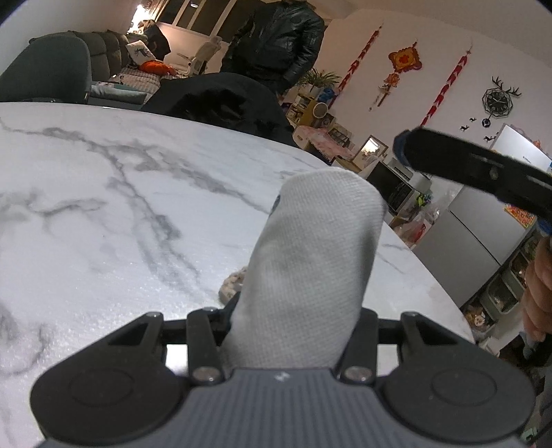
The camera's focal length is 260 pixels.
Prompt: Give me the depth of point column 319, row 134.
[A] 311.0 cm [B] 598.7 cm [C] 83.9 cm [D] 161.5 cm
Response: A

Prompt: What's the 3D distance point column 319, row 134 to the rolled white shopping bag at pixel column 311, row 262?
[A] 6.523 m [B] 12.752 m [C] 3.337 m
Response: C

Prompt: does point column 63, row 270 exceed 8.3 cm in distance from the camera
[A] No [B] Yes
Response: B

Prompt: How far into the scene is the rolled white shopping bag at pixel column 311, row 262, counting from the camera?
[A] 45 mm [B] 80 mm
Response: B

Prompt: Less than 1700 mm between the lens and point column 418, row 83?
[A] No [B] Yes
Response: A

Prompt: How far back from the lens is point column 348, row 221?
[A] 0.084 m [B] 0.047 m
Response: A

